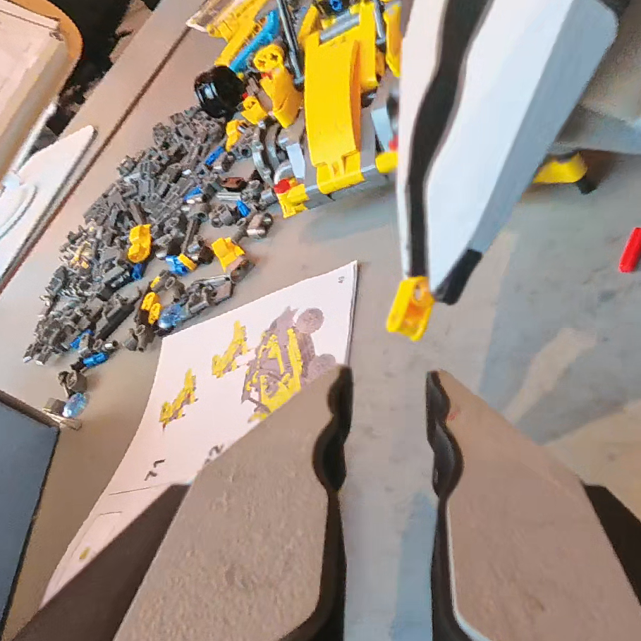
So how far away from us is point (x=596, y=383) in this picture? 6.4 in
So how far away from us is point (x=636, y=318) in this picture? 6.6 in
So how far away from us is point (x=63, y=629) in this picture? 2.7 in
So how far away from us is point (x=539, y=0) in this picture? 4.4 in
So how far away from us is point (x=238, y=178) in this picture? 15.2 in
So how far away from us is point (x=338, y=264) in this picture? 11.0 in
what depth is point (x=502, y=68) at 4.6 in
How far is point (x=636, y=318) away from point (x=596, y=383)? 1.0 in
